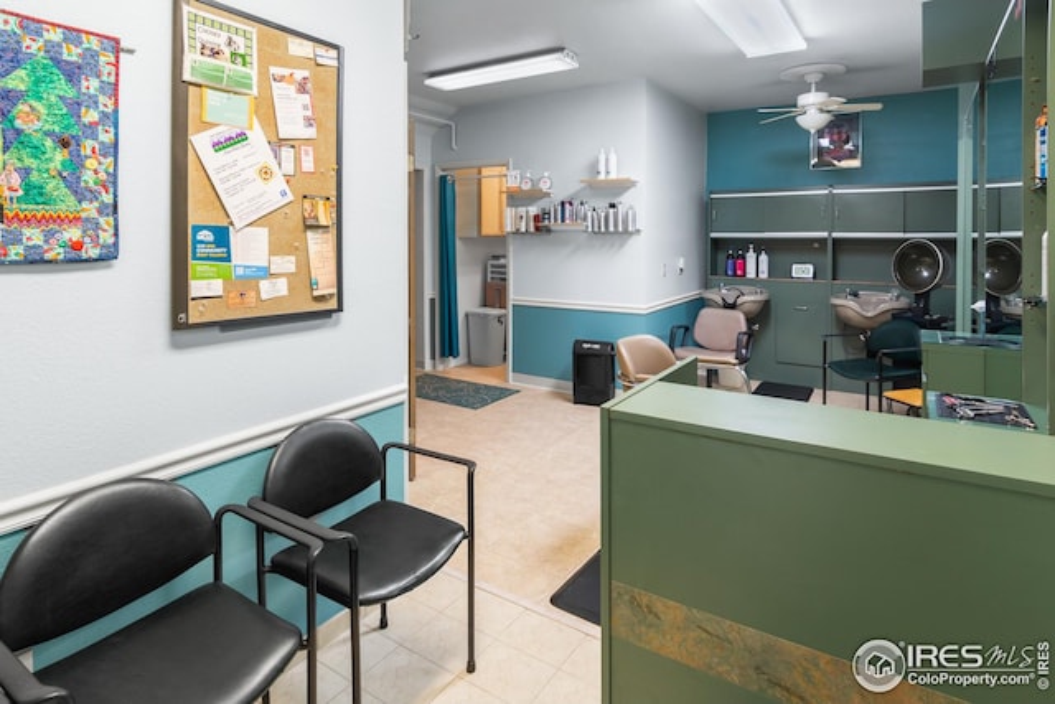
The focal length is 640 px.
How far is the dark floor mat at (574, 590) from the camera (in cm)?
258.4
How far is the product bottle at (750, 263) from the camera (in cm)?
633.8
